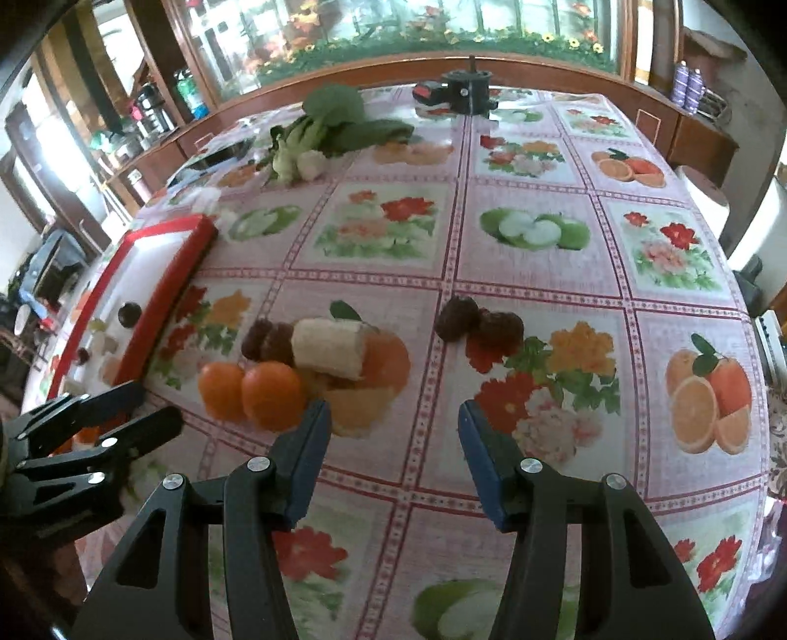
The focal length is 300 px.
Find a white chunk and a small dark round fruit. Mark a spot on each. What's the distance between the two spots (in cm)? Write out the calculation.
White chunk: pixel (326, 345), depth ≈ 14.9 cm
Small dark round fruit: pixel (460, 316), depth ≈ 15.4 cm
Offset across the image ≈ 7.0 cm
Depth offset = 15.4 - 14.9 = 0.5 cm
Total distance = sqrt(offset across the image^2 + depth offset^2) = sqrt(7.0^2 + 0.5^2) = 7.0 cm
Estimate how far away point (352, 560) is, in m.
0.113
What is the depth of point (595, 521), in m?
0.055
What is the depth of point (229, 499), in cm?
6.0
